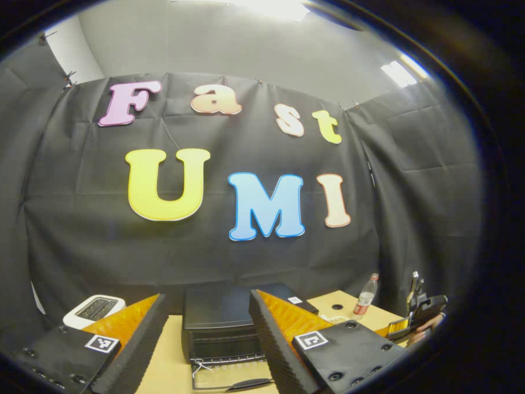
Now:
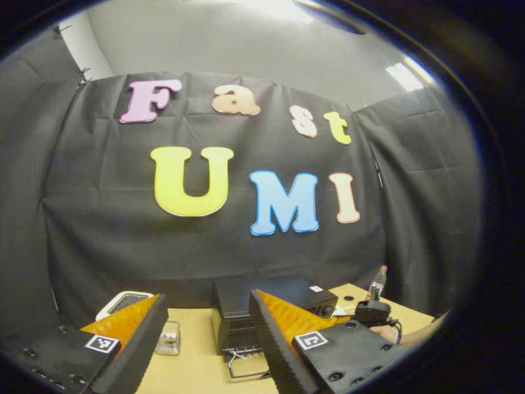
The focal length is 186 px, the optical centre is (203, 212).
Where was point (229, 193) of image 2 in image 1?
[205, 196]
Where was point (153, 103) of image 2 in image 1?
[131, 105]
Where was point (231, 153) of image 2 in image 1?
[207, 155]
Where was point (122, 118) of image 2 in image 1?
[101, 122]
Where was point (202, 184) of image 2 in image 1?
[177, 187]
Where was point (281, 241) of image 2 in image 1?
[263, 246]
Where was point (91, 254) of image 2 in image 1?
[68, 257]
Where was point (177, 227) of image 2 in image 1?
[152, 232]
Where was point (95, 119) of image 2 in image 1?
[75, 123]
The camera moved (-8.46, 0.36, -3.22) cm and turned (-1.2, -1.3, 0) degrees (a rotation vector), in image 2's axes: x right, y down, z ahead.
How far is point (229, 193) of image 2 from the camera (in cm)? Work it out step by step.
Same point in image 1: (205, 196)
Lens distortion: small
Without the rotation = (205, 196) rotated by (1.2, 1.3, 0) degrees = (209, 192)
Shift in x = 209 − 229 = -20 px
Pixels from centre = 209 − 203 = 6 px
Depth = (focal length × move right − pixels from centre × move ahead) / shift = (186 × (-8.46) − 6 × (-3.22)) / (-20) = (-1573.56 − (-19.32)) / (-20) = -1554.24 / (-20) = 77.7 cm
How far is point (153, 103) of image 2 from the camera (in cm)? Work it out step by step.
Same point in image 1: (131, 105)
Lens distortion: too large to triangulate
Depth by eye ≈ 75.6 cm
